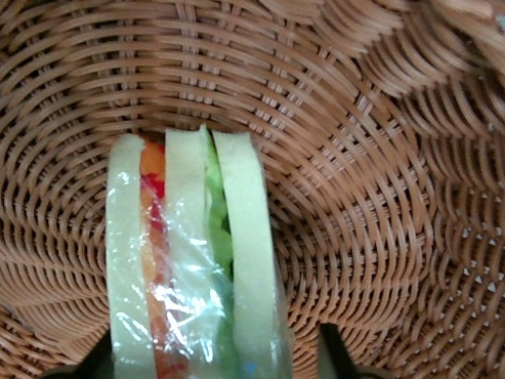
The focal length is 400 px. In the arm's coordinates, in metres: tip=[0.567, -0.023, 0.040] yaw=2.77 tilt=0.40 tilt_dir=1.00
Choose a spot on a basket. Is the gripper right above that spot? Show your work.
Basket: pixel (408, 213)
Spot straight below the gripper: (234, 290)
Error right in the picture ≈ 0.071 m
Error up in the picture ≈ 0.047 m
Picture right, in the arm's axes = (cos(yaw), sin(yaw)) = (cos(2.77), sin(2.77)) = (-0.932, 0.363)
Picture up, in the arm's axes = (-sin(yaw), cos(yaw)) = (-0.363, -0.932)
Move = error right × picture right + error up × picture up = 0.071 × (-0.932, 0.363) + 0.047 × (-0.363, -0.932) = (-0.083, -0.018) m
Target = tip + move = (0.567, -0.023) + (-0.083, -0.018) = (0.484, -0.041) m
Length of the move = √((-0.083)² + (-0.018)²) = 0.085 m
Lined up (within 0.02 m)? 0.085 ≥ 0.02, so no
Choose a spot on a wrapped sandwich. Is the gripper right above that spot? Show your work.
Wrapped sandwich: pixel (194, 316)
Spot straight below the gripper: (234, 290)
Error right in the picture ≈ -0.003 m
Error up in the picture ≈ 0.045 m, after correcting for the viewing angle (in raw pixels, the point is below the landing spot)
Picture right, in the arm's axes = (cos(yaw), sin(yaw)) = (cos(2.77), sin(2.77)) = (-0.932, 0.363)
Picture up, in the arm's axes = (-sin(yaw), cos(yaw)) = (-0.363, -0.932)
Move = error right × picture right + error up × picture up = -0.003 × (-0.932, 0.363) + 0.045 × (-0.363, -0.932) = (-0.014, -0.043) m
Target = tip + move = (0.567, -0.023) + (-0.014, -0.043) = (0.553, -0.066) m
Length of the move = √((-0.014)² + (-0.043)²) = 0.045 m
Lined up (within 0.02 m)? 0.045 ≥ 0.02, so no
